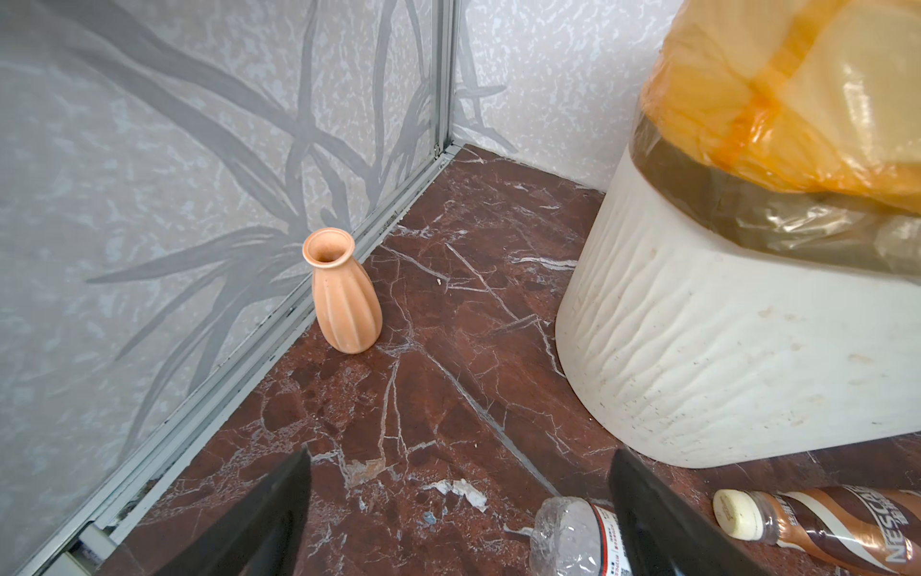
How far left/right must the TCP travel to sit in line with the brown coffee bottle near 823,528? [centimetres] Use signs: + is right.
27.8

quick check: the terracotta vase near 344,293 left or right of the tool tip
left

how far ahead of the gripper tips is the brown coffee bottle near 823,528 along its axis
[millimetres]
77

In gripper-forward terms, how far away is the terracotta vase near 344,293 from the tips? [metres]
0.176

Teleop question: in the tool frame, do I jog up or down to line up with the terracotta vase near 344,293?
down

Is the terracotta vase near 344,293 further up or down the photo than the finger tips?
up

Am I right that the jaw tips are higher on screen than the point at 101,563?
yes

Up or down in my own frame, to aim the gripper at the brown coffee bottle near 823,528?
down

